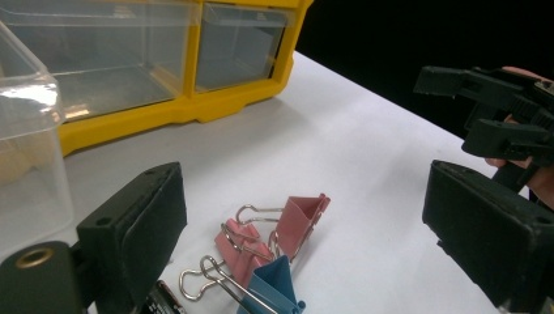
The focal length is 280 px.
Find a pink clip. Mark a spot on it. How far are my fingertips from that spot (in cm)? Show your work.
Where the fingertips would meet: pixel (301, 176), depth ≈ 11.4 cm
Pink clip: pixel (305, 208), depth ≈ 17.6 cm
Ahead = object depth - fingertip depth = 17.6 - 11.4 = 6.2 cm
Right of the fingertips ≈ 0.8 cm
Down from the fingertips ≈ 2.4 cm
Straight-line distance = √(ahead² + right² + down²) = √(6.2² + 0.8² + 2.4²) = 6.7 cm
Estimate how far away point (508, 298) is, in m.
0.064
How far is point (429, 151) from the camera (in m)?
0.363
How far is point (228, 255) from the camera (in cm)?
16.7
